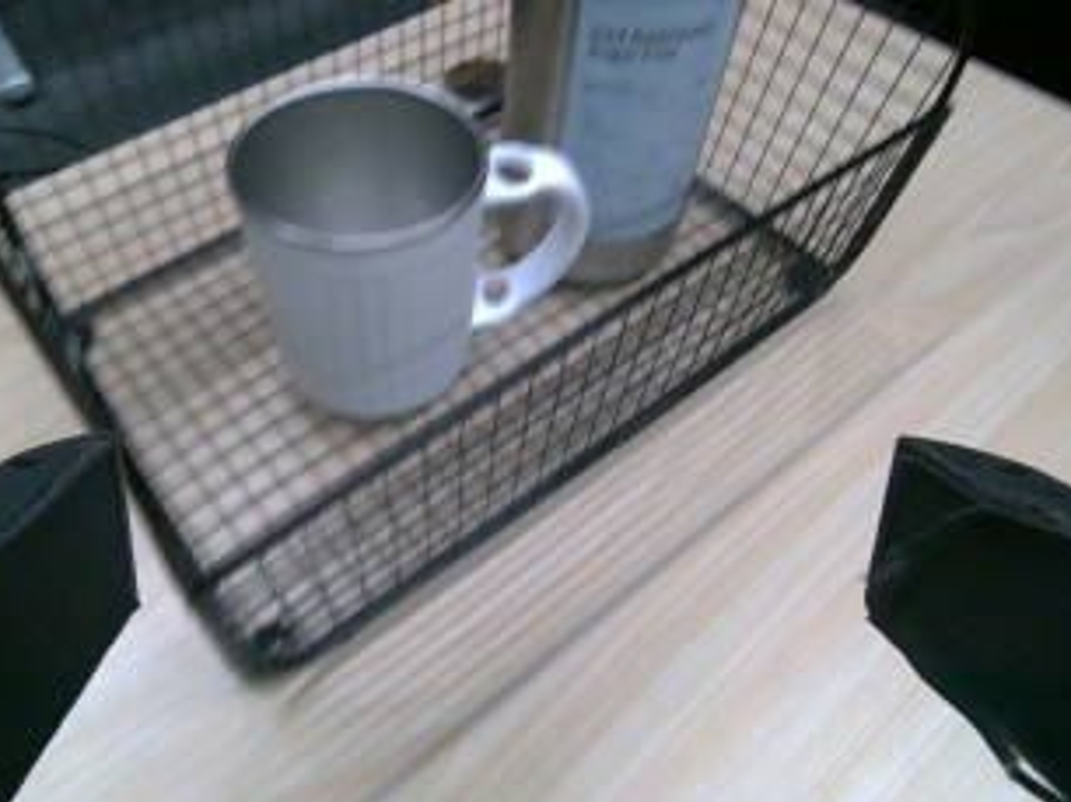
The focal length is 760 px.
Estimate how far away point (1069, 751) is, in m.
0.066
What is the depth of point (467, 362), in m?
0.339
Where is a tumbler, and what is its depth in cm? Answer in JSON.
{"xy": [631, 120], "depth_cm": 28.5}
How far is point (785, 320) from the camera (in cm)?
35.3
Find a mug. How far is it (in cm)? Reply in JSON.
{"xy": [362, 246], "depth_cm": 23.8}
